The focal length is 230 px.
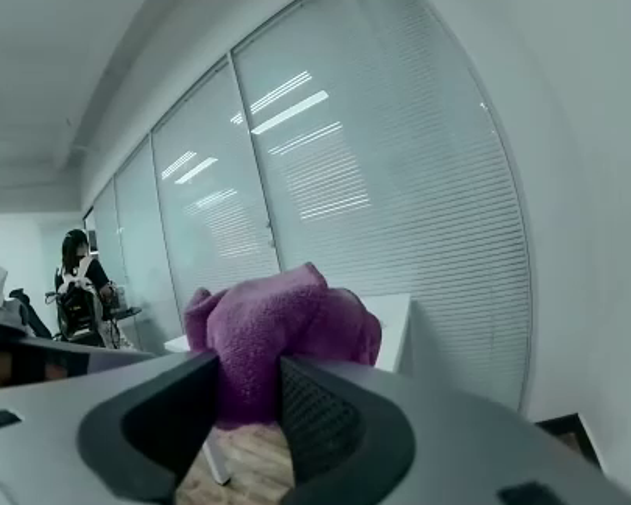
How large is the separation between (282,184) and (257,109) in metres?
0.486

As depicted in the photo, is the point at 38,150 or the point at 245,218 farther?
the point at 38,150

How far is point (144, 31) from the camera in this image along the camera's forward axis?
1398 mm

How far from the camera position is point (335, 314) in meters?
0.113

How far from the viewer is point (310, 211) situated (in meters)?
1.147

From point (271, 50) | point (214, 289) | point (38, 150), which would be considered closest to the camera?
point (271, 50)

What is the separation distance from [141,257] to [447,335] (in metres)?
2.519

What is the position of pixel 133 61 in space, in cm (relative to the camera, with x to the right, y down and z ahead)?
(-197.3, -225.9, 165.6)

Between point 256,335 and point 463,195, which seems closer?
point 256,335

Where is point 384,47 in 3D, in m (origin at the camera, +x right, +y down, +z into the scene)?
(0.369, -0.891, 0.864)

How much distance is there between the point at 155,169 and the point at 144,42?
1622 mm

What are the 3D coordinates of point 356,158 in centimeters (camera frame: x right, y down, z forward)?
(19.1, -40.9, 101.6)

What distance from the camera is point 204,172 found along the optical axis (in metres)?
1.412

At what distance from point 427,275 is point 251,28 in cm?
167.1

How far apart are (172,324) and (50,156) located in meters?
3.844

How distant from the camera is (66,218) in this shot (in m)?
2.621

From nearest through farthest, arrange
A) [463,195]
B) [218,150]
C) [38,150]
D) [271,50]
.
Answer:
1. [463,195]
2. [271,50]
3. [218,150]
4. [38,150]

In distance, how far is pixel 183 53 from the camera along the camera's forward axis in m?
1.325

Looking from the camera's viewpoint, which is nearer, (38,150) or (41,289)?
(38,150)

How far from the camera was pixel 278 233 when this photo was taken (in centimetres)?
123.9

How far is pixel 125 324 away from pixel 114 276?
688 mm

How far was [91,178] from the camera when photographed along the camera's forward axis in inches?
97.77

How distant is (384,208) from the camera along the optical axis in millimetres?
1004
